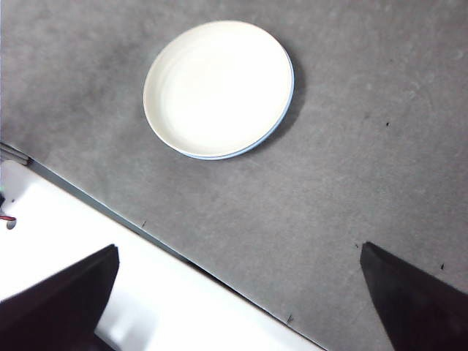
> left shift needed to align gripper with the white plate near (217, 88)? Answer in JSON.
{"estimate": true}
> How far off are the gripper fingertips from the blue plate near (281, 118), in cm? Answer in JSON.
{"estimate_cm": 29.9}
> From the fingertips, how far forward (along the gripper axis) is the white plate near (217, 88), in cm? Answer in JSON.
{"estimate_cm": 37.1}
